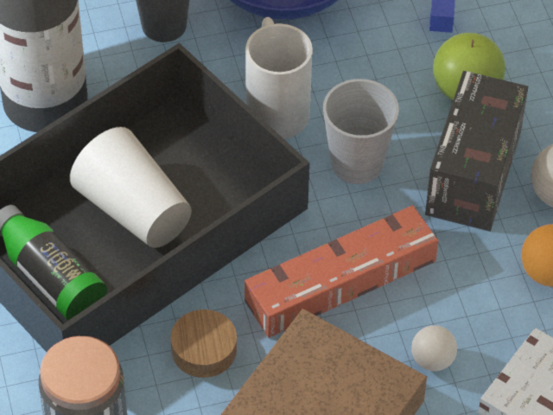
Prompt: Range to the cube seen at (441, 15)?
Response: 221 cm

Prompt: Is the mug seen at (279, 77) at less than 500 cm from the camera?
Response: Yep

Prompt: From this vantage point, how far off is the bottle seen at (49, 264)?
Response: 199 cm

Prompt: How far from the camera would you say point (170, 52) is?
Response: 211 cm

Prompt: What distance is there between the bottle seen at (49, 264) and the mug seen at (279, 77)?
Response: 29 cm

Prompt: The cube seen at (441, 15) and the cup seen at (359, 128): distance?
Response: 18 cm

